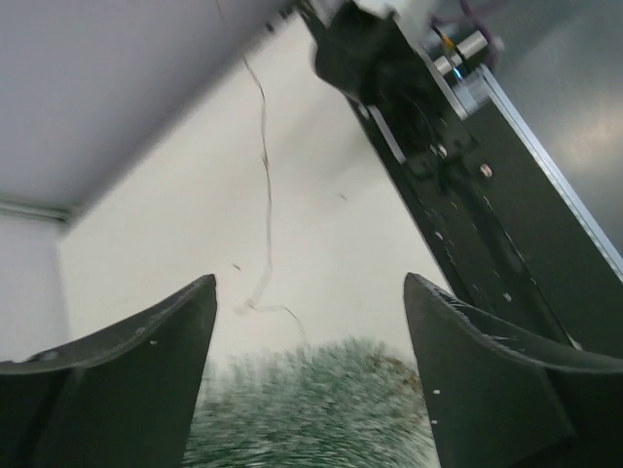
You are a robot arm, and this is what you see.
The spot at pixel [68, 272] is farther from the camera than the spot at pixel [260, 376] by 535 mm.
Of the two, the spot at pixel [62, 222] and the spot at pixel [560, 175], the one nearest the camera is the spot at pixel [560, 175].
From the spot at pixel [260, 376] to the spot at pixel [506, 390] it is 212 mm.
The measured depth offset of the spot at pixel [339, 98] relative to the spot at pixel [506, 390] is 433 mm.
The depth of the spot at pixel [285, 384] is 264 mm.
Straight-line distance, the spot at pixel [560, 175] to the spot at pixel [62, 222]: 974 mm.
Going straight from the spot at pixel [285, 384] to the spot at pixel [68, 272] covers 727 mm.
